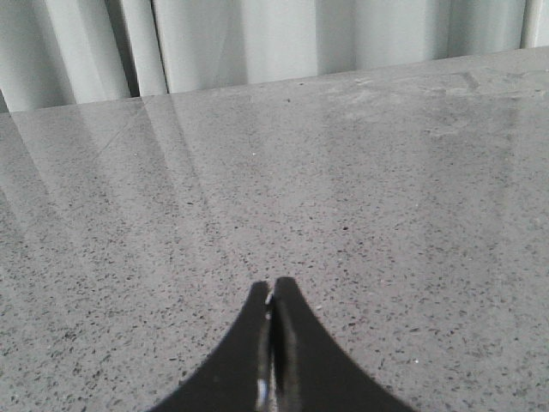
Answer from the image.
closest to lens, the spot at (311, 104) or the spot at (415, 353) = the spot at (415, 353)
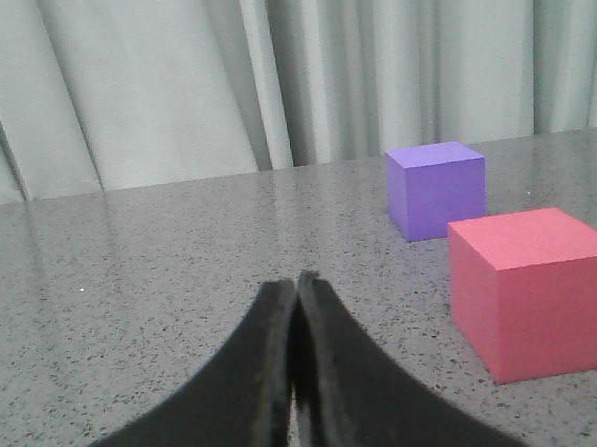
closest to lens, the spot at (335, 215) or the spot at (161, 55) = the spot at (335, 215)
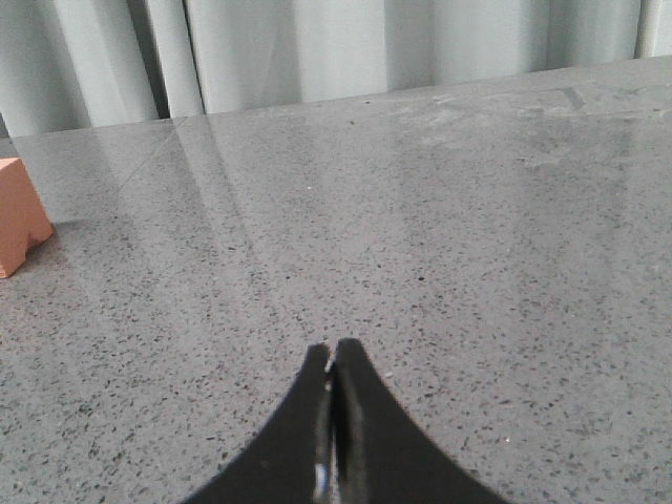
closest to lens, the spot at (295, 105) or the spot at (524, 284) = the spot at (524, 284)
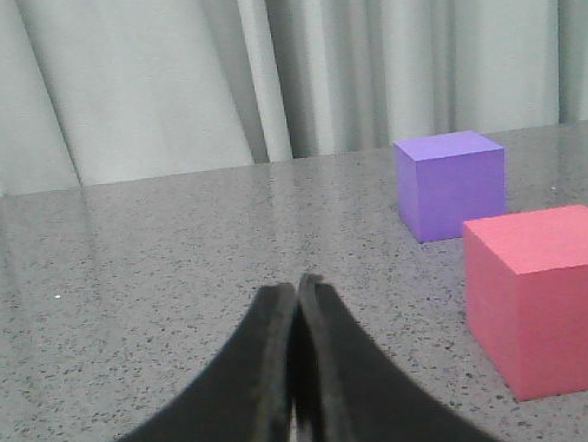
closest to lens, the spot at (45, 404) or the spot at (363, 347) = the spot at (363, 347)
